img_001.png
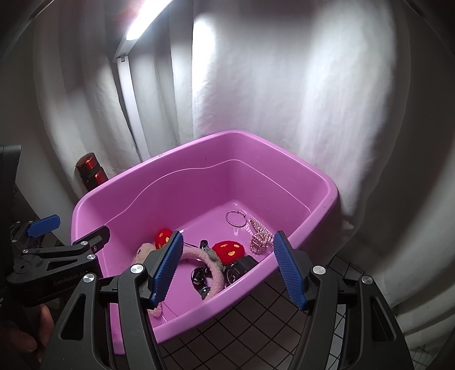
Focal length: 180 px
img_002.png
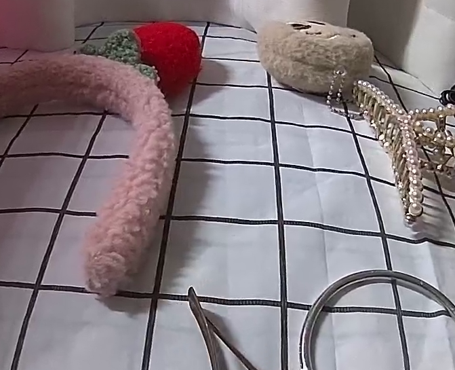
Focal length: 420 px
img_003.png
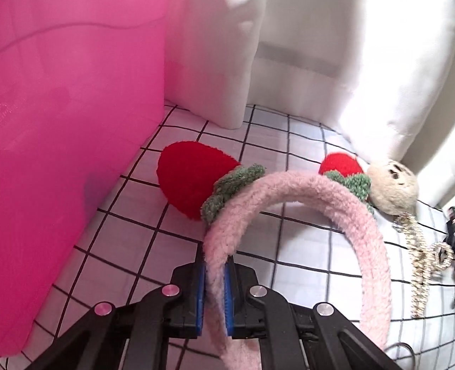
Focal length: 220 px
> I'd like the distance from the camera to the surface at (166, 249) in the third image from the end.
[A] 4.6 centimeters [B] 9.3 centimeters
[B]
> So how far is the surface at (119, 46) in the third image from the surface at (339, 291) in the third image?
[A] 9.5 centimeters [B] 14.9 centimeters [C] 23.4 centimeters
[C]
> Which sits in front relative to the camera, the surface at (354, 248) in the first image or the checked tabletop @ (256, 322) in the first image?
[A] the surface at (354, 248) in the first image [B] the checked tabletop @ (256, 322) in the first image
[B]
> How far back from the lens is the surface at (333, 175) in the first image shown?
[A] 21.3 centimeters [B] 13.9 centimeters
[A]
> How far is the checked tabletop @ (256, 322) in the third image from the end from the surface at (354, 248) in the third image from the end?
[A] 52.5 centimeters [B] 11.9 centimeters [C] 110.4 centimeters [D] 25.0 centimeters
[D]
